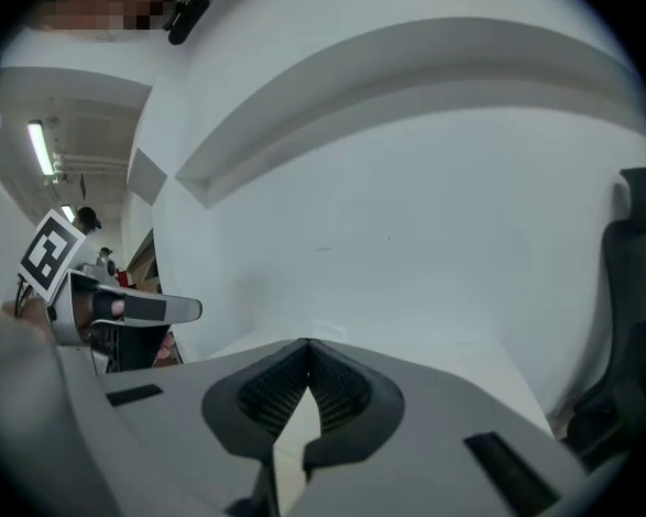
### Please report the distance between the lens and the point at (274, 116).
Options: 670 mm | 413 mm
413 mm

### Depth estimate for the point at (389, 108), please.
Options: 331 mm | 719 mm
331 mm

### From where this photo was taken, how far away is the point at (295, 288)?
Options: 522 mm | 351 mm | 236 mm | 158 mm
522 mm

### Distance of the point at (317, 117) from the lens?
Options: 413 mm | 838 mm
413 mm

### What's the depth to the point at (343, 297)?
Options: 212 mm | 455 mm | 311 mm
455 mm

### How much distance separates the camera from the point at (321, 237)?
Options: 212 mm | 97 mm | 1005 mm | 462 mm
462 mm

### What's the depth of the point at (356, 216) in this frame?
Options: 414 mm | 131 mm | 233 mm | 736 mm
414 mm

